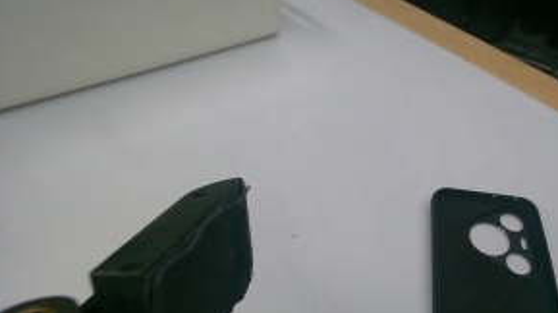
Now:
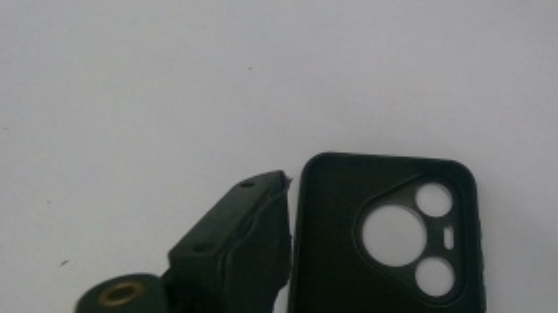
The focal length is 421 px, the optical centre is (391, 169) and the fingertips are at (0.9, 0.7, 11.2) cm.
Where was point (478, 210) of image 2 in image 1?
[542, 228]
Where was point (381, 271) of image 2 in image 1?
[484, 257]
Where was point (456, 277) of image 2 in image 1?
[532, 266]
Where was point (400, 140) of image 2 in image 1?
[486, 187]
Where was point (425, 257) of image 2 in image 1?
[510, 253]
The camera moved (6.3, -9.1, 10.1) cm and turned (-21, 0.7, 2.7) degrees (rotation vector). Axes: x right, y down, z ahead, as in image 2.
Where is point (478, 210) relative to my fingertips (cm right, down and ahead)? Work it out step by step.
Match in image 1: (542, 228)
Lens distortion: small
Corrected for the turn = (542, 228) rotated by (21, -0.7, -2.7) degrees = (538, 64)
Disparity in y = 64 - 210 = -146 px
Pixels from centre = 64 - 169 = -105 px
Depth = (focal length × move down - pixels from centre × move ahead) / disparity = (421 × (-9.1) - (-105) × 10.1) / (-146) = (-3831.1 - (-1060.5)) / (-146) = -2770.6 / (-146) = 19.0 cm
Right of the camera = (x - centre x) × depth / focal length = (478 - 391) × 19.0 / 421 = 3.9 cm
Down from the camera = (y - centre y) × depth / focal length = (210 - 169) × 19.0 / 421 = 1.9 cm
From the fingertips = (right, down, depth) - fingertips = (3.9, 1.9, 19.0) - (0.9, 0.7, 11.2) = (3.0, 1.2, 7.8) cm
Between the fingers? no
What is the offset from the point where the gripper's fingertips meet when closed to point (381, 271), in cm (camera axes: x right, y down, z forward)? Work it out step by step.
Match in image 1: (484, 257)
Lens distortion: small
Corrected for the turn = (484, 257) rotated by (21, -0.7, -2.7) degrees = (478, 97)
Disparity in y = 97 - 271 = -174 px
Pixels from centre = 97 - 169 = -72 px
Depth = (focal length × move down - pixels from centre × move ahead) / disparity = (421 × (-9.1) - (-72) × 10.1) / (-174) = (-3831.1 - (-727.2)) / (-174) = -3103.9 / (-174) = 17.8 cm
Right of the camera = (x - centre x) × depth / focal length = (381 - 391) × 17.8 / 421 = -0.4 cm
Down from the camera = (y - centre y) × depth / focal length = (271 - 169) × 17.8 / 421 = 4.3 cm
From the fingertips = (right, down, depth) - fingertips = (-0.4, 4.3, 17.8) - (0.9, 0.7, 11.2) = (-1.3, 3.6, 6.6) cm
Between the fingers? no
